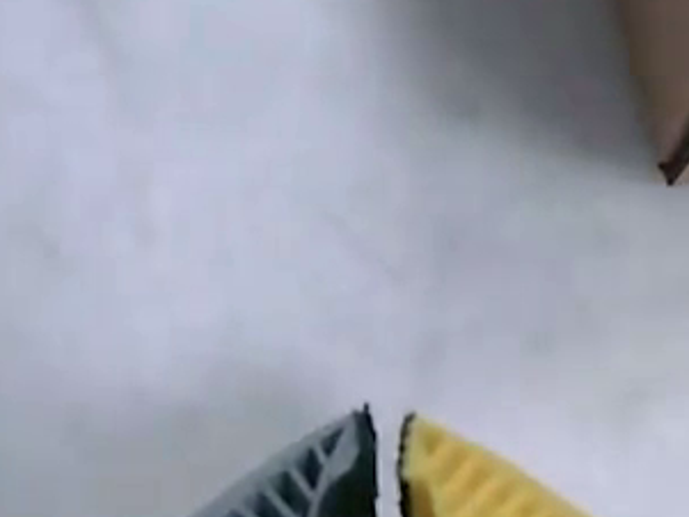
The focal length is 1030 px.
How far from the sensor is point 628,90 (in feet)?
0.496

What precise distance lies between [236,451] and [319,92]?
55mm

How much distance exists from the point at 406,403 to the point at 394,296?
0.016m

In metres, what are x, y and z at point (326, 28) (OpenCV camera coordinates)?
(-0.003, -0.035, 0.160)

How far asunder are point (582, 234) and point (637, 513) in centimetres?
4.0

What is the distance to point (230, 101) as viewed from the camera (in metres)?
0.161

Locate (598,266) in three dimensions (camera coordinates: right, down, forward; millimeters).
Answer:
(37, 1, 148)

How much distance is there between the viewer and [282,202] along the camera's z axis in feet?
0.515

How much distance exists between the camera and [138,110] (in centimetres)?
16.3

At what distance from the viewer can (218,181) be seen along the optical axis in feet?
0.522

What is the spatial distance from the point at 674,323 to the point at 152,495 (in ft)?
0.260

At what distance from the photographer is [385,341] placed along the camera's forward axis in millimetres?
151

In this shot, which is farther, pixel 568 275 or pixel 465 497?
pixel 568 275

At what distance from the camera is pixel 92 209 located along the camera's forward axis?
0.530 feet

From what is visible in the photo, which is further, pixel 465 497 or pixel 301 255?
pixel 301 255

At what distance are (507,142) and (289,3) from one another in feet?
0.133

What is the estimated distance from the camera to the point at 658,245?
0.481ft

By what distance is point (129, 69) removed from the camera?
0.538ft

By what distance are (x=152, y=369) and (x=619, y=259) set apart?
0.071 metres

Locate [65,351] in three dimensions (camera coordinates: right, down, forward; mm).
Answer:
(-41, 14, 159)

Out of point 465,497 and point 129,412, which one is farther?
point 129,412
